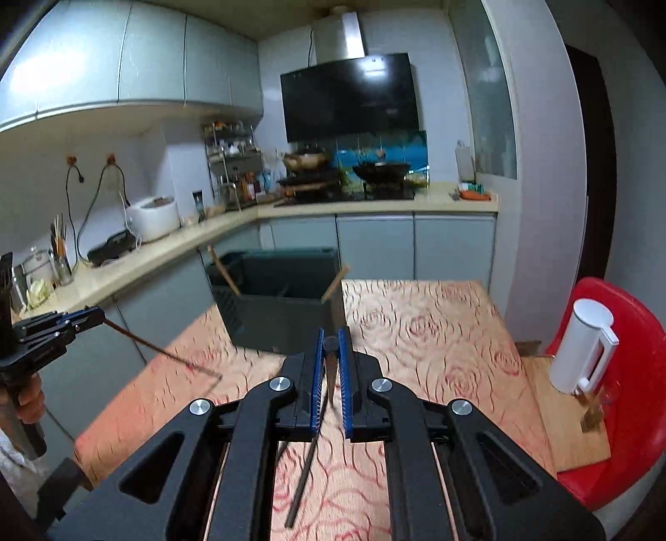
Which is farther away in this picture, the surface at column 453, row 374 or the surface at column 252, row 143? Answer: the surface at column 252, row 143
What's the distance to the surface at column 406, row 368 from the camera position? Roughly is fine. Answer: about 35 cm
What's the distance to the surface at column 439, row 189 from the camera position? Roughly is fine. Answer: about 140 cm
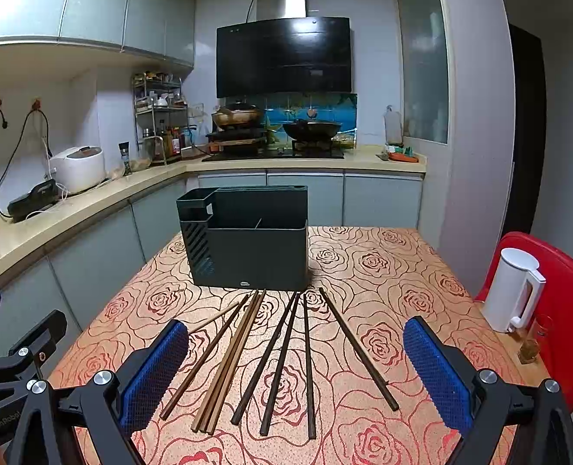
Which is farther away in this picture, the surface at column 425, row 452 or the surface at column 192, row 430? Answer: the surface at column 192, row 430
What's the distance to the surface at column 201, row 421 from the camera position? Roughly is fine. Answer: about 22 cm
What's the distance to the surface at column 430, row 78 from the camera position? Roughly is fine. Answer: about 95 cm
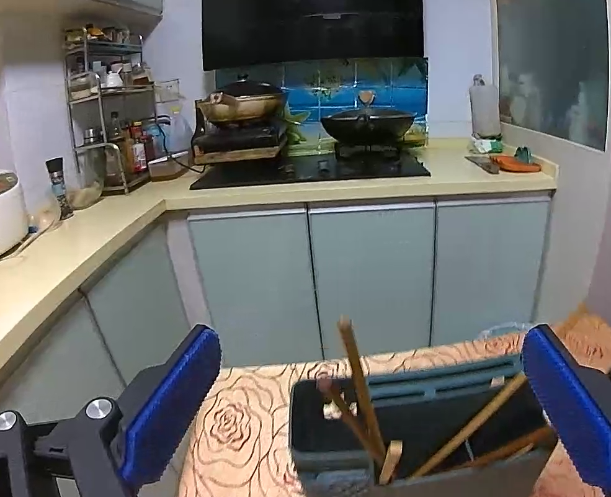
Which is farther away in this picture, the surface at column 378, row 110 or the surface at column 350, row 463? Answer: the surface at column 378, row 110
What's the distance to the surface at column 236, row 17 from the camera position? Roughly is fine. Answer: about 124 cm
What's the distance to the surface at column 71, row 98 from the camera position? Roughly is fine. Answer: about 107 cm
